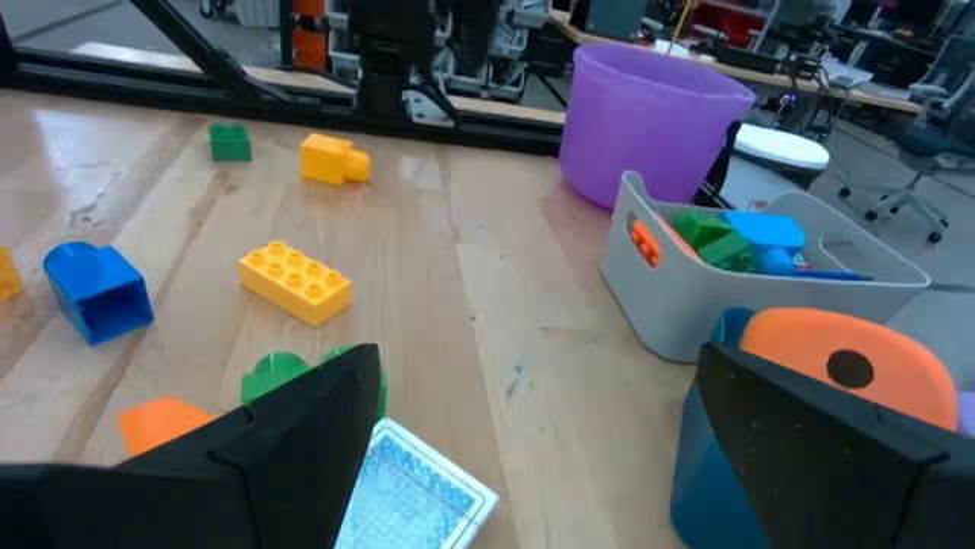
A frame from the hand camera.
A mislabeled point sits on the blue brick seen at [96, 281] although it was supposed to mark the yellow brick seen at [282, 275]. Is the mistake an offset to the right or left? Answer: left
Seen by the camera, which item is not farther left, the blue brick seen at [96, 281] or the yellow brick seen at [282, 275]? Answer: the yellow brick
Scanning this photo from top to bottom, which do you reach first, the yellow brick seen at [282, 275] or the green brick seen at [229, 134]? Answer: the green brick
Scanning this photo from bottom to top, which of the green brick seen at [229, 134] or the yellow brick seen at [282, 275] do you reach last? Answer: the green brick
